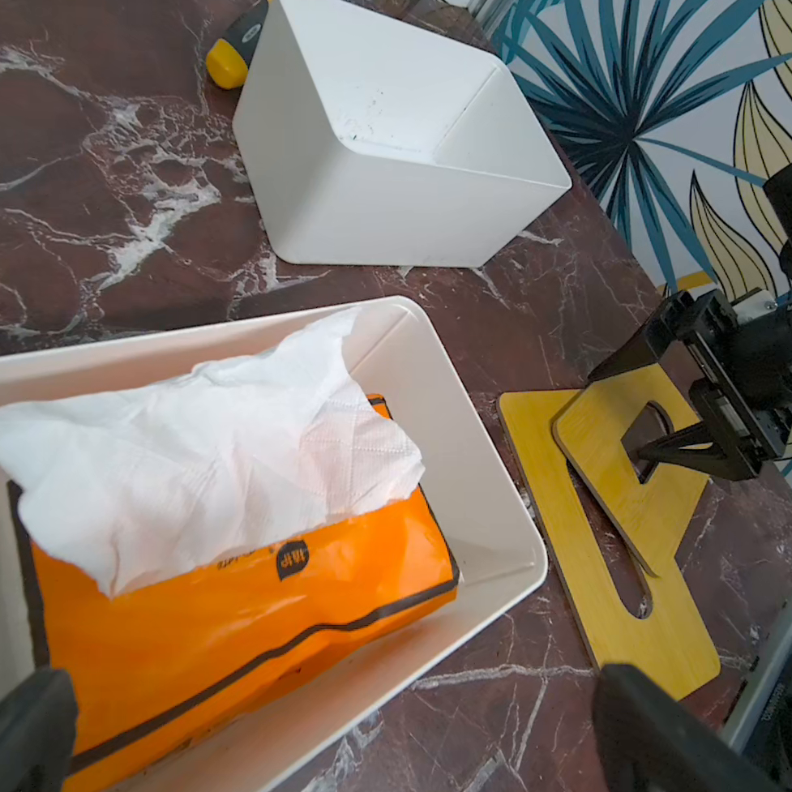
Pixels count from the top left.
**Question:** Which way along the image's horizontal axis does the box at column 369, row 113 need to go to meet the tissue paper at column 174, row 474? Reply with left or right.
**Answer:** left

**Question:** Along the camera's axes, how far is it from the box at column 369, row 113 to the yellow lid at column 223, row 62 in each of left/right, up/down and forward/back? (in millimeters)
**Answer:** left by 107, then up by 11, then back by 50

**Question:** Does the box at column 369, row 113 have to move farther from or closer to the camera to get to the tissue paper at column 174, row 474?
**Answer:** closer

**Question:** Moving the yellow lid toward the tissue paper at column 174, row 474: up or down, as seen in the picture?
**Answer:** down

